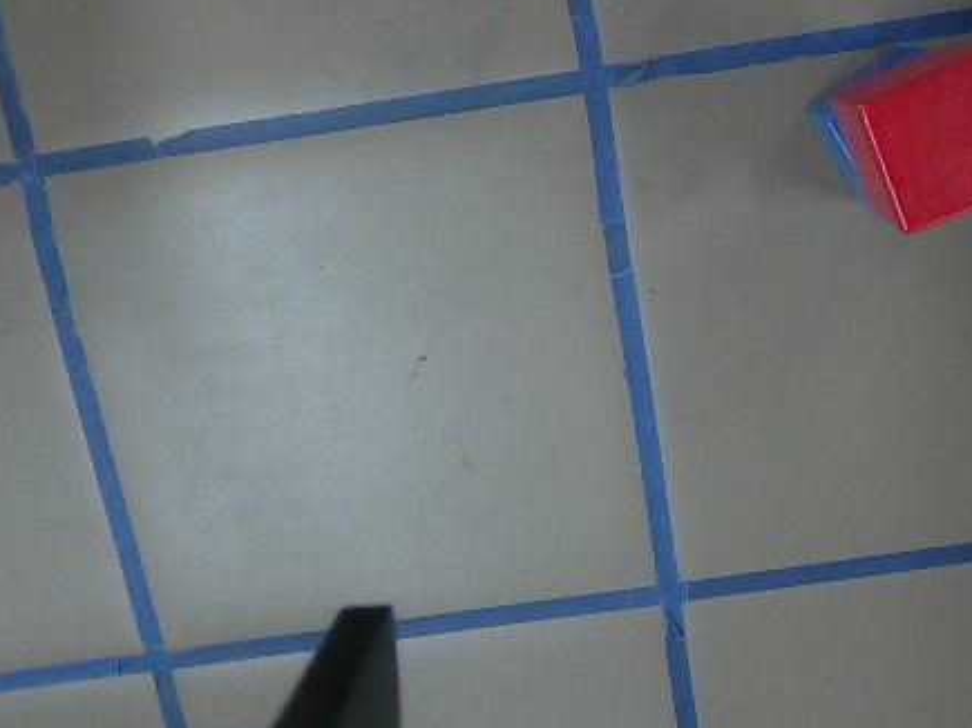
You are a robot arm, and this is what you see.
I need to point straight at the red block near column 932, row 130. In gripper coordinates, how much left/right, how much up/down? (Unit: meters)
0.087 meters to the right and 0.076 meters up
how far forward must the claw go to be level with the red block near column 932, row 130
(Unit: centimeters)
approximately 19.0 centimeters
